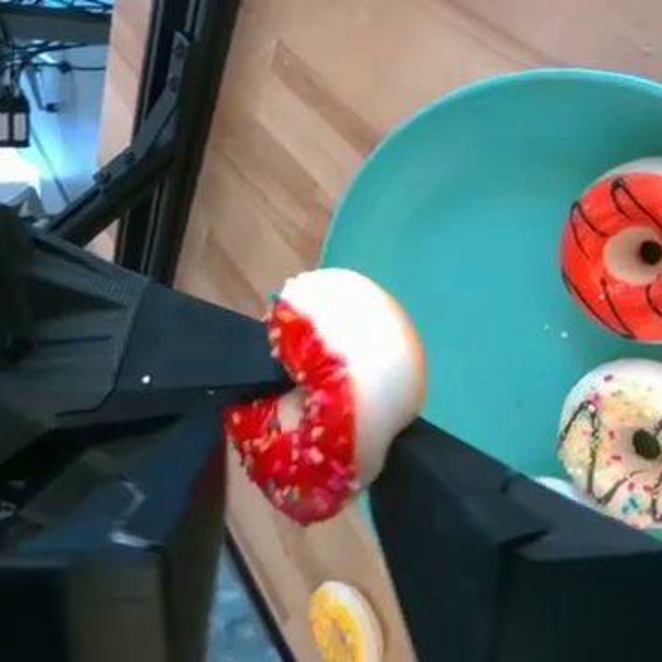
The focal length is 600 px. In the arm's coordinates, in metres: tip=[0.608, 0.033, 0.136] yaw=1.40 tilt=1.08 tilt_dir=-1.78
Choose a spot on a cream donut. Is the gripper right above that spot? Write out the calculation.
Cream donut: pixel (653, 447)
Going straight down, the gripper lands at: (650, 339)
Gap right in the picture ≈ 0.008 m
Gap up in the picture ≈ -0.028 m
Picture right, in the arm's axes = (cos(yaw), sin(yaw)) = (cos(1.40), sin(1.40)) = (0.170, 0.985)
Picture up, in the arm's axes = (-sin(yaw), cos(yaw)) = (-0.985, 0.170)
Move = gap right × picture right + gap up × picture up = 0.008 × (0.170, 0.985) + (-0.028) × (-0.985, 0.170) = (0.029, 0.003) m
Goal = tip + move = (0.608, 0.033) + (0.029, 0.003) = (0.637, 0.036) m
Distance to move = √(0.029² + 0.003²) = 0.029 m
Lined up (within 0.02 m)? 0.029 ≥ 0.02, so no
